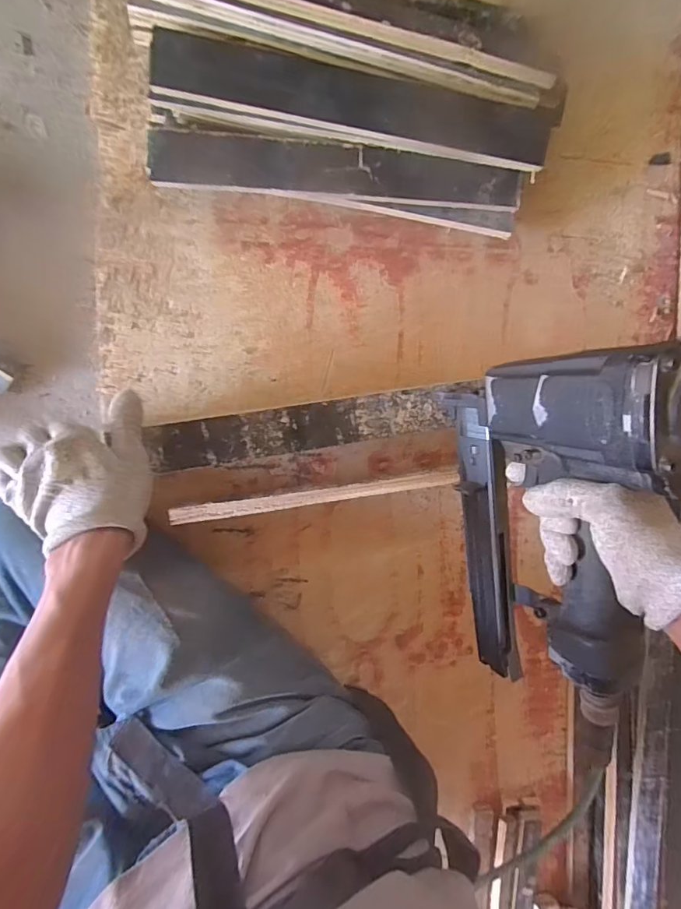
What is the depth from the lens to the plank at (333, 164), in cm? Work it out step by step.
Edge pixels: (146, 155), (520, 187)
Real span across the line of sight ≈ 37.2 cm
Span in the image = sqrt((520 - 146)^2 + (187 - 155)^2) = 375 px
Focal length ≈ 470 px
Depth = focal length * real span / span in the image = 470 * 37.2 / 375 = 46.6 cm
